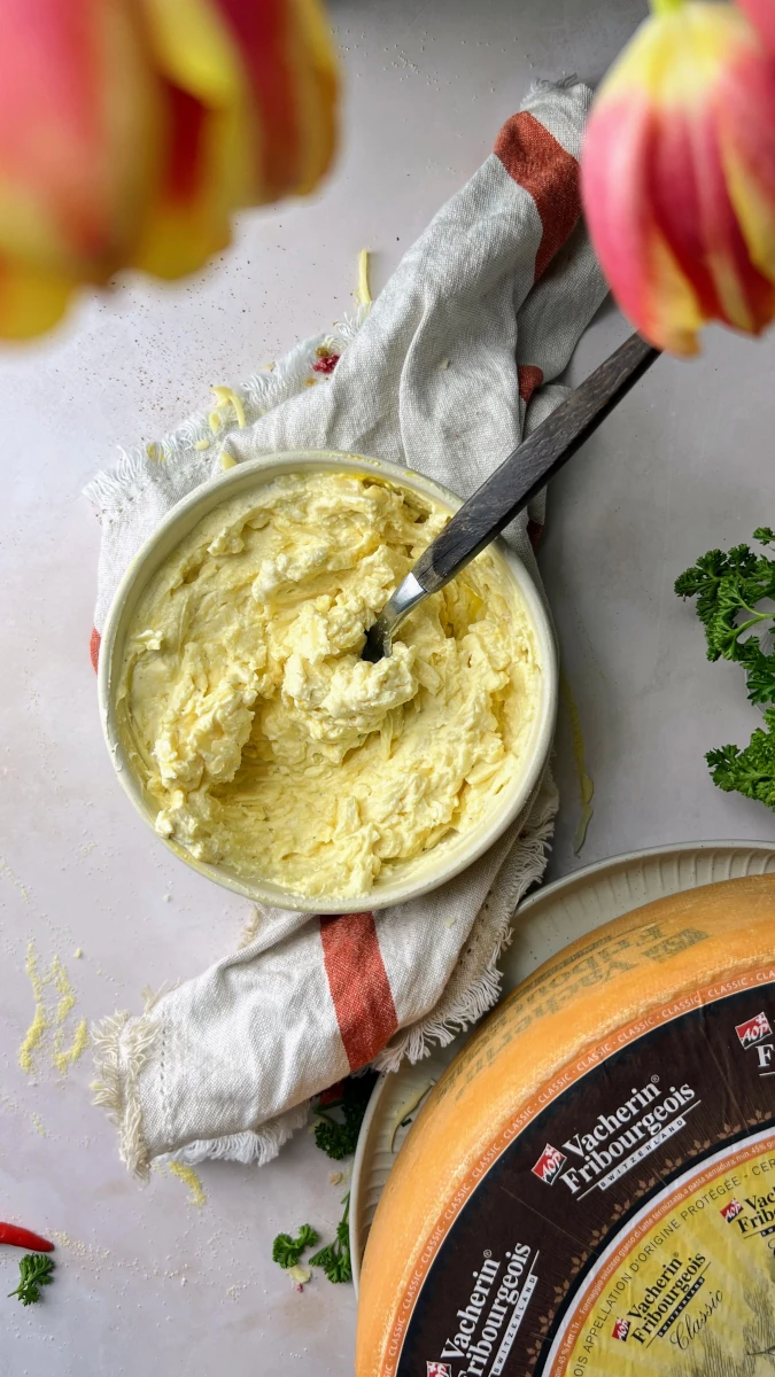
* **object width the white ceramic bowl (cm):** 17.5
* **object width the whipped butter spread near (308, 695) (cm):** 15.9
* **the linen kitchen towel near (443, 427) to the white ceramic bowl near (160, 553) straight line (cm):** 13.0
